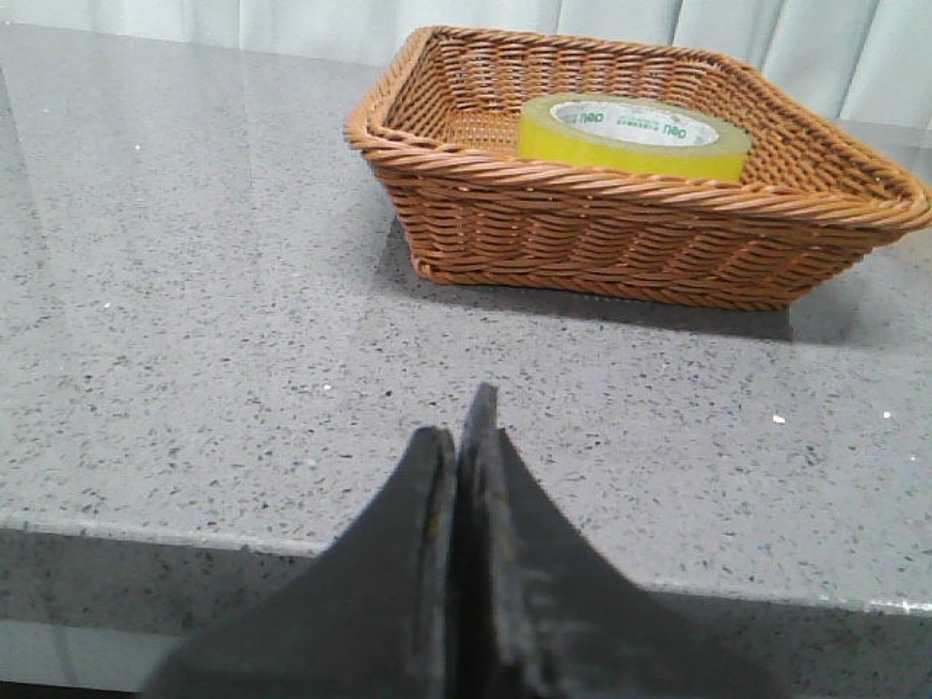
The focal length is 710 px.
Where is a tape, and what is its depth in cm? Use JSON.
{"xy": [561, 131], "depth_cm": 31.8}
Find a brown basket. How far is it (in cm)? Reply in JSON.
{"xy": [490, 217], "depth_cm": 28.2}
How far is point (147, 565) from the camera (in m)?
0.183
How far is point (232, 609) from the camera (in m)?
0.188
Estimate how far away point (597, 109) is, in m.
0.385
